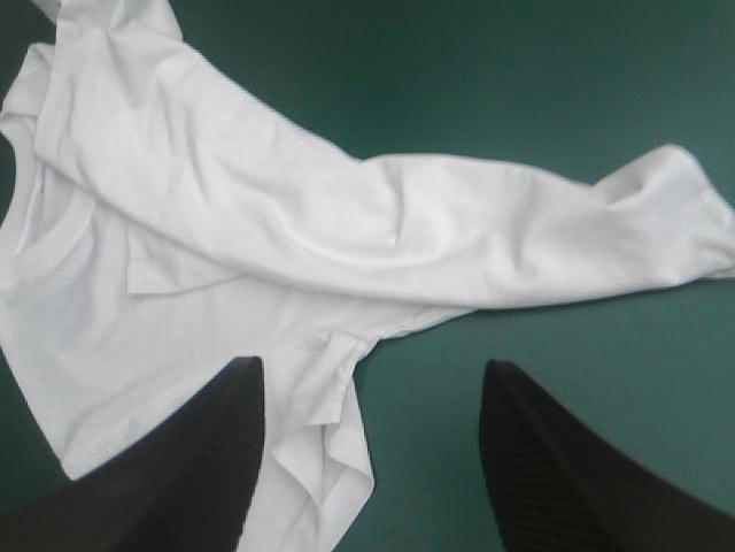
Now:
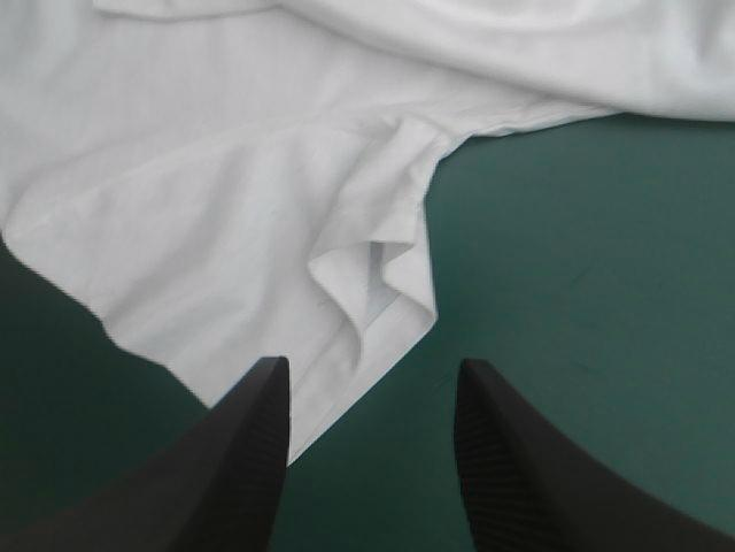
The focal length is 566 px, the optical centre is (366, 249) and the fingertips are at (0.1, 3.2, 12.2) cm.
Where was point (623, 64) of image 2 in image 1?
[468, 279]
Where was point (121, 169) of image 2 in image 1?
[144, 401]
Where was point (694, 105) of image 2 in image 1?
[517, 298]
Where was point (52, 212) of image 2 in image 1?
[96, 440]
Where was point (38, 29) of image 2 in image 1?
[91, 312]
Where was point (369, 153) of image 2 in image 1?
[312, 362]
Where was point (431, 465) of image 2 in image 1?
out of view
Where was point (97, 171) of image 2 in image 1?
[127, 405]
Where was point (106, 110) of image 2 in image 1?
[135, 361]
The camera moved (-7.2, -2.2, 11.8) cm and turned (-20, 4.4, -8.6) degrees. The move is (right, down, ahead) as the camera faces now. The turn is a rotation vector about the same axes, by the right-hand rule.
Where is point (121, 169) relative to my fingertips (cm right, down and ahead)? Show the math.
Same point in image 1: (144, 401)
Lens distortion: small
Without the rotation = (144, 401) rotated by (20, -4.4, 8.6) degrees = (92, 164)
Parallax in x = 92 − 121 = -29 px
Pixels from centre = 92 − 366 = -274 px
Depth = (focal length × move right − pixels from centre × move ahead) ÷ parallax = (566 × (-7.2) − (-274) × 11.8) ÷ (-29) = (-4075.2 − (-3233.2)) ÷ (-29) = -842 ÷ (-29) = 29.0 cm
Right of the camera = (x − centre x) × depth ÷ focal length = (121 − 366) × 29.0 ÷ 566 = -12.6 cm
Down from the camera = (y − centre y) × depth ÷ focal length = (169 − 249) × 29.0 ÷ 566 = -4.1 cm
From the fingertips = (right, down, depth) − fingertips = (-12.6, -4.1, 29.0) − (0.1, 3.2, 12.2) = (-12.7, -7.3, 16.8) cm
Is that point where the fingertips would close? no
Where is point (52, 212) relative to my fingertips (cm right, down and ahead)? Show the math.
Same point in image 1: (96, 440)
Lens distortion: small, but there's too little parallax to triangulate reliably
Depth ≈ 28.2 cm
Right of the camera ≈ -15.5 cm
Down from the camera ≈ -1.8 cm
From the fingertips = (right, down, depth) − fingertips = (-15.5, -1.8, 28.2) − (0.1, 3.2, 12.2) = (-15.6, -5.0, 16.0) cm
Is that point where the fingertips would close? no
